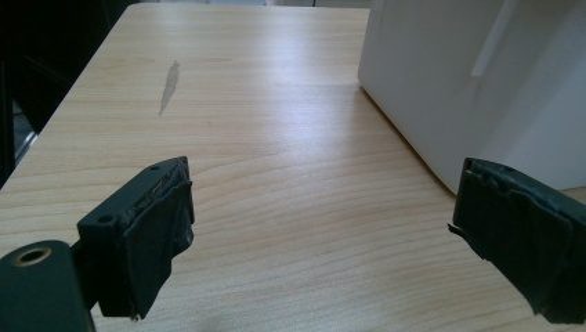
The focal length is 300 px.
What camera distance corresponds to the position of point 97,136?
193 millimetres

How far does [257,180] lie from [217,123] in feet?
0.211

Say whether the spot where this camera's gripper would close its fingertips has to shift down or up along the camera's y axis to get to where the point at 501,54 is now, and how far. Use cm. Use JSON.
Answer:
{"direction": "up", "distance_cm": 5.8}

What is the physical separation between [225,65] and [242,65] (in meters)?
0.016

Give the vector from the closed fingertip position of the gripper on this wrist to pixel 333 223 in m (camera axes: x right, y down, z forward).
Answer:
(0.012, 0.022, 0.044)

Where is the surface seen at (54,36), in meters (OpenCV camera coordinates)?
(-0.793, -0.431, 0.990)

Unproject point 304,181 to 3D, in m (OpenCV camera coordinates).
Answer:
(0.007, 0.009, 0.179)

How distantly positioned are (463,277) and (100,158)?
0.207 metres

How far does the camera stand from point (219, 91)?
248mm

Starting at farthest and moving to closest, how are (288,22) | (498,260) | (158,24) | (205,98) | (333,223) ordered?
(288,22)
(158,24)
(205,98)
(333,223)
(498,260)

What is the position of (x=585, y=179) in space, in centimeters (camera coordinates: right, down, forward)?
(18.1, 0.8, 18.5)

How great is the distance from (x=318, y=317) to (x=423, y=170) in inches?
4.75

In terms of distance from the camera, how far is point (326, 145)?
0.678 ft

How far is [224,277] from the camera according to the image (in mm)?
130

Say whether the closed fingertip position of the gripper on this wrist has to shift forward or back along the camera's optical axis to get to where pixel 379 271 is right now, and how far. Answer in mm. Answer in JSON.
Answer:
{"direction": "forward", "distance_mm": 25}

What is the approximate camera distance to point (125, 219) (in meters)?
0.062

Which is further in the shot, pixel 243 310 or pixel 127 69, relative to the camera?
pixel 127 69

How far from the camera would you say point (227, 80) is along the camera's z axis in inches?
10.42

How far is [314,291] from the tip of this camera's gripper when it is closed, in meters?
0.049

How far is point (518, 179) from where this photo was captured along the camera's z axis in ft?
0.246

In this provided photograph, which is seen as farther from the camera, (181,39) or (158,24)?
(158,24)

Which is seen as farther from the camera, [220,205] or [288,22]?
[288,22]

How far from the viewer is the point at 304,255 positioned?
142 mm

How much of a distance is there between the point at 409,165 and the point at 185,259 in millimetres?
147

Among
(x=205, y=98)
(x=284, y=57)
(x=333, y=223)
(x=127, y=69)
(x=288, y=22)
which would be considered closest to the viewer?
(x=333, y=223)

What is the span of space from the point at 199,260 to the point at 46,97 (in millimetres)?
1246

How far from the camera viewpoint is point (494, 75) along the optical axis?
140 mm
